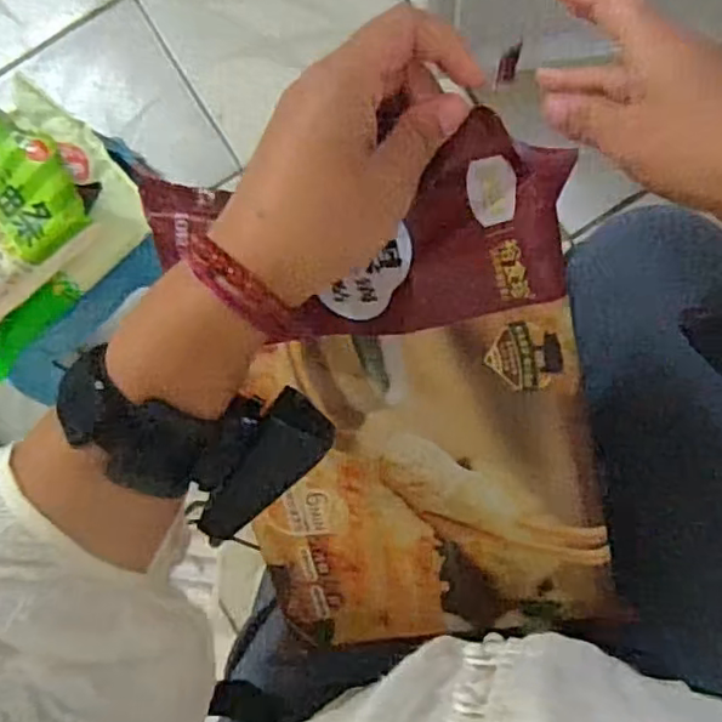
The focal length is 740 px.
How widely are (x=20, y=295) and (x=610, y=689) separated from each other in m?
0.53

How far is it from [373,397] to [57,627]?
171 millimetres

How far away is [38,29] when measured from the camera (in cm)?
103.5

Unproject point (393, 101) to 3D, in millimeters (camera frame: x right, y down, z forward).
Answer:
(14, -109, 310)

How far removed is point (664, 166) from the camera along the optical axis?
31.2 cm

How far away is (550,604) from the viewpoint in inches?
15.97

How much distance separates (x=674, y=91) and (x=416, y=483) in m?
0.21

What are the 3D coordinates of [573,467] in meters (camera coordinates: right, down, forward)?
(0.104, 0.052, 0.358)

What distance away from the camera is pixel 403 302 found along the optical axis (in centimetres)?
34.3

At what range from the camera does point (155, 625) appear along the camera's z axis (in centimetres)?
31.0

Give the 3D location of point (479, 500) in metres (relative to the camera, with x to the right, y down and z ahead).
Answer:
(0.061, 0.071, 0.375)

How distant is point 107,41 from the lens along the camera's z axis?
1032mm

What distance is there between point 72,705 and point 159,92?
2.917 feet

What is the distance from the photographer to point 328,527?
40.6 cm

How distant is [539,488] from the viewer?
1.196ft

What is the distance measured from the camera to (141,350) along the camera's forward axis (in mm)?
275
